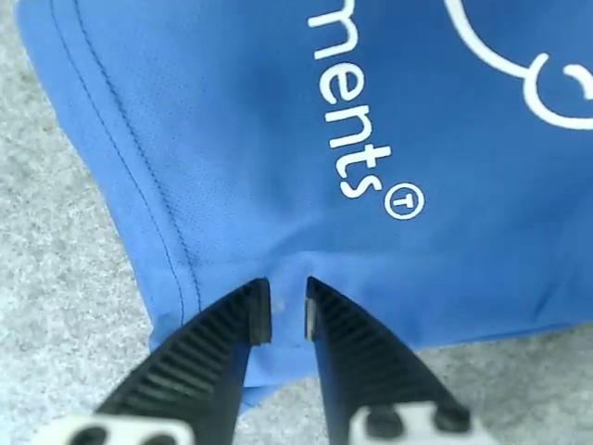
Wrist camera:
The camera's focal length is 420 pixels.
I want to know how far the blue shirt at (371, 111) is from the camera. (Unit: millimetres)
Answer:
~124 mm
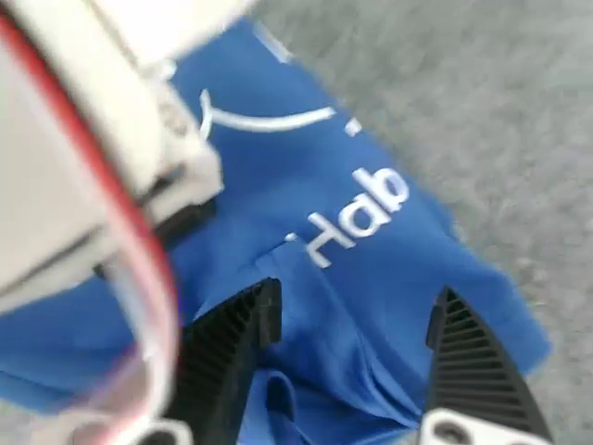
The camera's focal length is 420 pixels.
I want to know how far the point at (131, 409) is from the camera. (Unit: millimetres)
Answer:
~76 mm
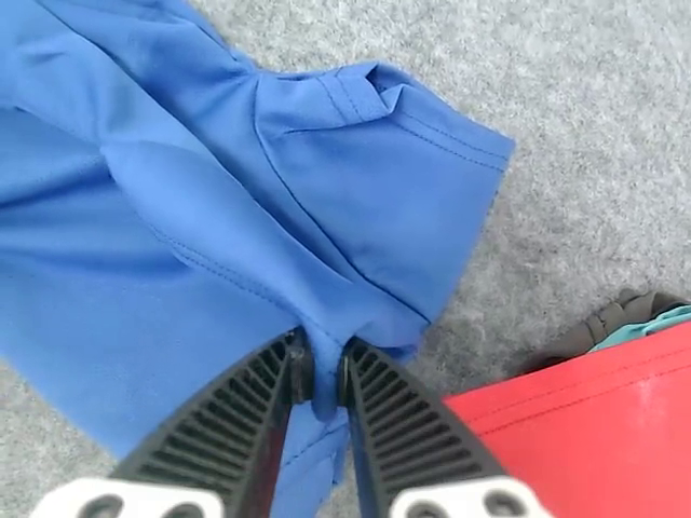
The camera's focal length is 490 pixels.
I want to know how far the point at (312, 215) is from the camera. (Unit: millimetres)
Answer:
~196 mm
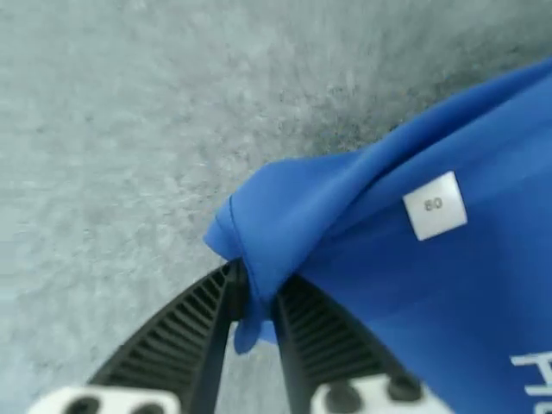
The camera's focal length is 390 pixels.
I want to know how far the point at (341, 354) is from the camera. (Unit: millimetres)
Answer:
~90 mm
